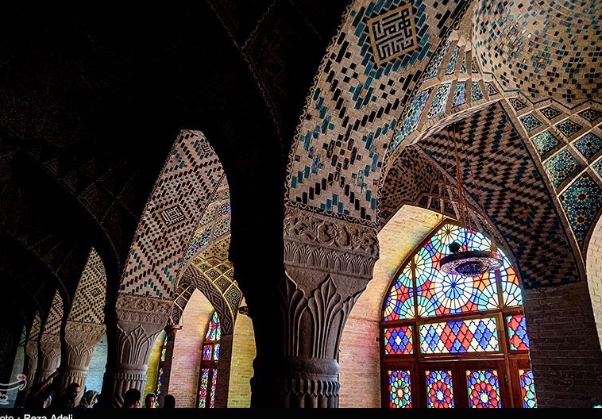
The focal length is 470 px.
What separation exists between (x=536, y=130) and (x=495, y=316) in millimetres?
3524

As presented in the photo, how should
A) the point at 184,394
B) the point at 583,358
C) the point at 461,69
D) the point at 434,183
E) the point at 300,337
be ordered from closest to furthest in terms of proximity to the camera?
the point at 300,337 → the point at 461,69 → the point at 583,358 → the point at 434,183 → the point at 184,394

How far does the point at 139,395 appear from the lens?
467cm

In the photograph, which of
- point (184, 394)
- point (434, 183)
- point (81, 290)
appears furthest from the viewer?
point (184, 394)

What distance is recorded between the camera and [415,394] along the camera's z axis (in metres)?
8.95

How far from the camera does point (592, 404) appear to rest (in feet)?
17.6

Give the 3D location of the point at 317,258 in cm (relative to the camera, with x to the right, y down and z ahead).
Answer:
(11, 32, 308)

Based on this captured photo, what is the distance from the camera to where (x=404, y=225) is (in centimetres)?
893

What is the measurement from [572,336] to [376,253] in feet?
12.8

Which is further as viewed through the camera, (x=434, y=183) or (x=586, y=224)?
(x=434, y=183)

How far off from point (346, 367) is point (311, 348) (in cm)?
709

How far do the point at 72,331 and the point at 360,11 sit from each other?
25.7 feet

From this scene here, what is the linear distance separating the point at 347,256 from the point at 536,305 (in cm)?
433

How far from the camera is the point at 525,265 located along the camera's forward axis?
655 centimetres

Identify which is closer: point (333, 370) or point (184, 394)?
point (333, 370)

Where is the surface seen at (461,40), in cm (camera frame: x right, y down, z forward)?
(146, -155, 429)

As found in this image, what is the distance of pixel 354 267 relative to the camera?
3.20 m

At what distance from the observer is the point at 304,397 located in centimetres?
275

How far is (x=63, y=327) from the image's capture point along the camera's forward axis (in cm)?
848

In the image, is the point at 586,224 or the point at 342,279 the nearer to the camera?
the point at 342,279

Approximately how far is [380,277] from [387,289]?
36 centimetres

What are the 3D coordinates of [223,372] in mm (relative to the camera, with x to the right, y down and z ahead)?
(-2072, 4365, 12566)

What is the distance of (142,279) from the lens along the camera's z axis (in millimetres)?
6159
